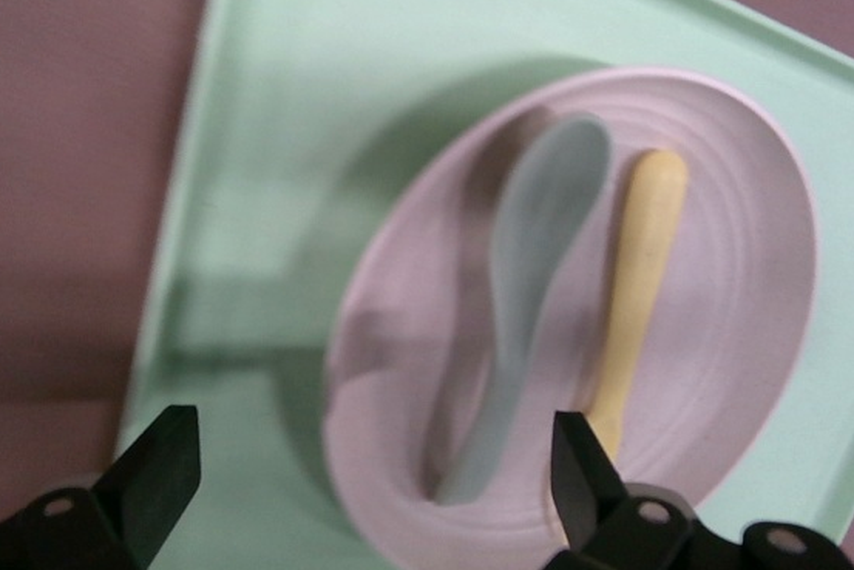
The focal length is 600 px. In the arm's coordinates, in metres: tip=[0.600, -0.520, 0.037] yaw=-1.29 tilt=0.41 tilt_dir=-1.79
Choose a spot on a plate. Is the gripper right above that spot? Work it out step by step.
Plate: at (411, 343)
Where the gripper would land: (350, 393)
Offset right in the picture ≈ 0.022 m
Offset up in the picture ≈ 0.011 m
Picture right, in the arm's axes = (cos(yaw), sin(yaw)) = (cos(-1.29), sin(-1.29)) = (0.277, -0.961)
Picture up, in the arm's axes = (-sin(yaw), cos(yaw)) = (0.961, 0.277)
Move = offset right × picture right + offset up × picture up = 0.022 × (0.277, -0.961) + 0.011 × (0.961, 0.277) = (0.017, -0.018) m
Goal = tip + move = (0.600, -0.520) + (0.017, -0.018) = (0.617, -0.538) m
Distance to move = √(0.017² + (-0.018)²) = 0.025 m
Lined up (within 0.02 m)? 0.025 ≥ 0.02, so no
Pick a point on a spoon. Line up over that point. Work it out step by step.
Spoon: at (555, 184)
Where the gripper would land: (350, 393)
Offset right in the picture ≈ 0.062 m
Offset up in the picture ≈ 0.064 m
Picture right, in the arm's axes = (cos(yaw), sin(yaw)) = (cos(-1.29), sin(-1.29)) = (0.277, -0.961)
Picture up, in the arm's axes = (-sin(yaw), cos(yaw)) = (0.961, 0.277)
Move = offset right × picture right + offset up × picture up = 0.062 × (0.277, -0.961) + 0.064 × (0.961, 0.277) = (0.079, -0.042) m
Goal = tip + move = (0.600, -0.520) + (0.079, -0.042) = (0.679, -0.562) m
Distance to move = √(0.079² + (-0.042)²) = 0.089 m
Already lined up (within 0.02 m)? 0.089 ≥ 0.02, so no
